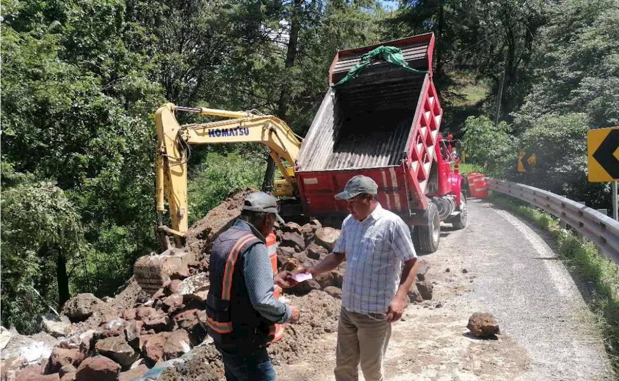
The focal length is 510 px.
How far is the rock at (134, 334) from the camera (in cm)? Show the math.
Opposite edges: (133, 319), (133, 345)
Real size ≈ 27.8 cm
Size in pixels = 345 - 319 = 26 px
Depth = focal length · real size / size in pixels = 510 · 27.8 / 26 = 545.3 cm
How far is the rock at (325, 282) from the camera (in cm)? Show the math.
Opposite edges: (313, 279), (333, 273)
Real size ≈ 26.7 cm
Size in pixels = √((333 - 313)² + (279 - 273)²) = 21 px
Depth = focal length · real size / size in pixels = 510 · 26.7 / 21 = 648.4 cm
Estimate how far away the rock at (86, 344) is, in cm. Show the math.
Opposite edges: (90, 329), (85, 355)
Real size ≈ 30.1 cm
Size in pixels = √((90 - 85)² + (355 - 329)²) = 26 px
Depth = focal length · real size / size in pixels = 510 · 30.1 / 26 = 590.4 cm
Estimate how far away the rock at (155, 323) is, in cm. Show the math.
Opposite edges: (144, 327), (170, 320)
Real size ≈ 31.0 cm
Size in pixels = √((170 - 144)² + (327 - 320)²) = 27 px
Depth = focal length · real size / size in pixels = 510 · 31.0 / 27 = 585.6 cm
